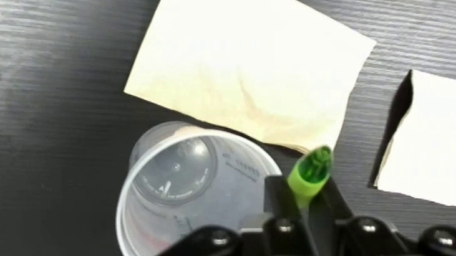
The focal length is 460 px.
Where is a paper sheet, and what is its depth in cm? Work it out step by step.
Location: (248, 63)
Opposite edges: (152, 19), (348, 94)
Apparent size = √((348 − 152)² + (94 − 19)²) = 210 px
Real size ≈ 16.0 cm
Distance from the camera = focal length × real size / apparent size = 460 × 16.0 / 210 = 35.0 cm
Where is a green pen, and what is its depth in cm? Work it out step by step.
Location: (309, 175)
Opposite edges: (297, 161), (323, 185)
Apparent size = √((323 − 297)² + (185 − 161)²) = 35 px
Real size ≈ 1.2 cm
Distance from the camera = focal length × real size / apparent size = 460 × 1.2 / 35 = 15.8 cm
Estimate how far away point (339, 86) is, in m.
0.353
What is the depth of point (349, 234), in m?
0.125
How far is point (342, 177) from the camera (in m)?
0.376
